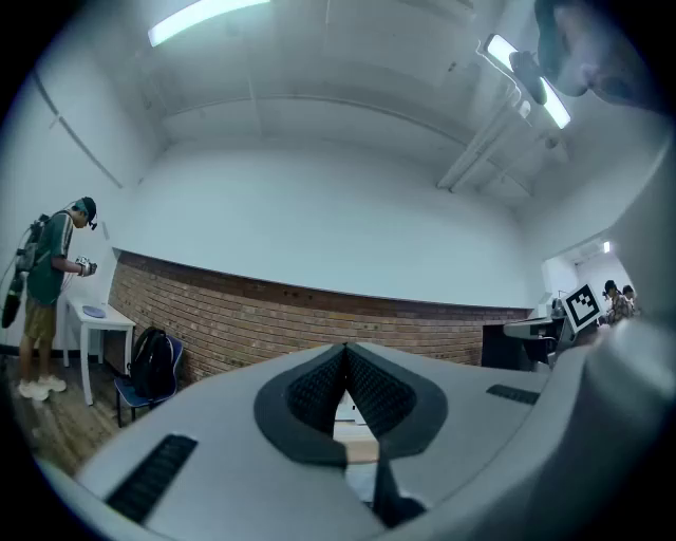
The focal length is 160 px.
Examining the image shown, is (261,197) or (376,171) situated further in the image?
(376,171)

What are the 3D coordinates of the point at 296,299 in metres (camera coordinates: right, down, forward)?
(-0.336, 0.240, 1.185)

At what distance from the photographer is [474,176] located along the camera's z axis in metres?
1.671

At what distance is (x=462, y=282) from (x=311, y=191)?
1645 mm

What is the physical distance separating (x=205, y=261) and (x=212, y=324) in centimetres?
50.1

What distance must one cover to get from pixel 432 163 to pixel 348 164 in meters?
1.131

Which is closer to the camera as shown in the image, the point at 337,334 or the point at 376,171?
the point at 337,334

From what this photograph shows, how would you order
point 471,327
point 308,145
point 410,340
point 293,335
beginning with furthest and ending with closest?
point 308,145
point 471,327
point 410,340
point 293,335

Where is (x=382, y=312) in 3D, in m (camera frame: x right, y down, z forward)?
(0.349, 0.359, 1.253)

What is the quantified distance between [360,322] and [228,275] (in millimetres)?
1138

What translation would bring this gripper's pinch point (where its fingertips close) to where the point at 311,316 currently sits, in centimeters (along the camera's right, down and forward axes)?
(-22.7, 31.1, 105.4)

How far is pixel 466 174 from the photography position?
1.382 m

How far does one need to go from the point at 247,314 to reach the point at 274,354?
0.363 m

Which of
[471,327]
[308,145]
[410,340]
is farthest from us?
[308,145]

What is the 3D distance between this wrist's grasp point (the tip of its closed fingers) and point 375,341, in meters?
1.219

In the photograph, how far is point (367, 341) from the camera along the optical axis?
1166mm

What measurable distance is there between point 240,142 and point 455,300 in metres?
2.865

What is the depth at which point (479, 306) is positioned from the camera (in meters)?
1.303

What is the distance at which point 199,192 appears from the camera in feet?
3.818

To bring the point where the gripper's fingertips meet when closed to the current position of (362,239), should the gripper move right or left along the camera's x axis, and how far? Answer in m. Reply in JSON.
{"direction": "right", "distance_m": 0.175}

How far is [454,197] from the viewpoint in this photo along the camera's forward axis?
1.647 m

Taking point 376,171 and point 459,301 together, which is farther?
point 376,171

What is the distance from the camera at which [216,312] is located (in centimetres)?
105.4

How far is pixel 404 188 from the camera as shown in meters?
1.512

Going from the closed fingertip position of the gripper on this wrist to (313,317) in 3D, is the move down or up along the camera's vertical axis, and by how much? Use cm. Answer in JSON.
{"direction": "down", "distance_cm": 31.8}

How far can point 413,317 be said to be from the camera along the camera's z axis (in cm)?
127.6

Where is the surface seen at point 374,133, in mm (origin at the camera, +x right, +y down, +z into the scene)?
(380, -1495, 1435)
